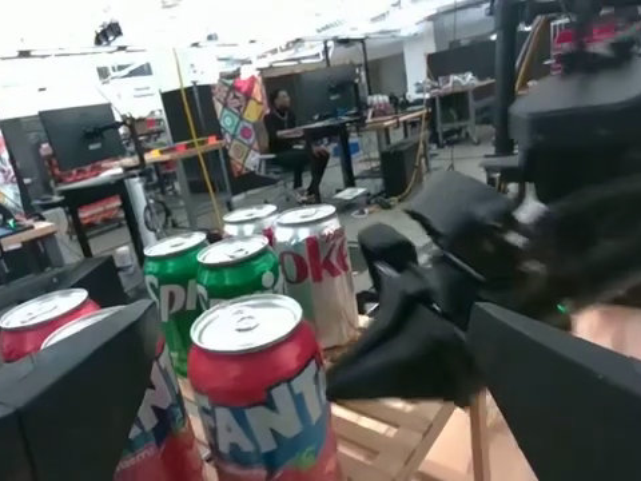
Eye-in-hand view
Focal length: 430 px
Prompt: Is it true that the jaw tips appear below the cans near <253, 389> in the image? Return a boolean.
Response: false

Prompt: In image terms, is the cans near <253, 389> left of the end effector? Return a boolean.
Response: true

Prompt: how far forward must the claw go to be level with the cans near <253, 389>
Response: 0.043 m

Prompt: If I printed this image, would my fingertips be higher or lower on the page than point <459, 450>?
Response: higher

